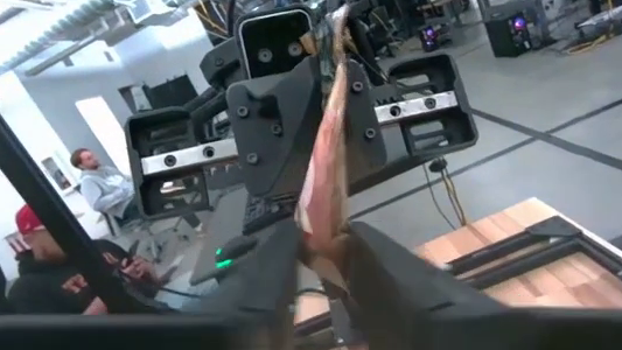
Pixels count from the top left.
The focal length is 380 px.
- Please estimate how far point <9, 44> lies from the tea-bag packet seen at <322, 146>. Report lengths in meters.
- ~5.29 m
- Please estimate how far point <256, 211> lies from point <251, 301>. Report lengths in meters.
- ~1.09 m
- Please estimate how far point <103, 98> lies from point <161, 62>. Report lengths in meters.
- ~0.91 m
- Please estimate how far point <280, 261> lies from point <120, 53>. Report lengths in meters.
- ~5.67 m
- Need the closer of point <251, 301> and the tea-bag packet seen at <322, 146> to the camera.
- Point <251, 301>
